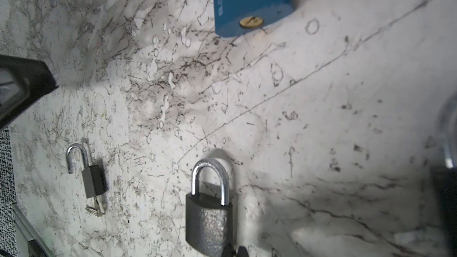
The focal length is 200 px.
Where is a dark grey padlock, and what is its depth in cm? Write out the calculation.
Pixel: (208, 210)
Edges: (209, 158), (209, 255)
Apparent size = 255 − 158 = 97 px
Real size ≈ 5.0 cm
Distance from the camera = focal length × real size / apparent size = 200 × 5.0 / 97 = 10.3 cm
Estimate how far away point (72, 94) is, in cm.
23.7
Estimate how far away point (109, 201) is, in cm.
20.6
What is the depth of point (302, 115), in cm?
8.9
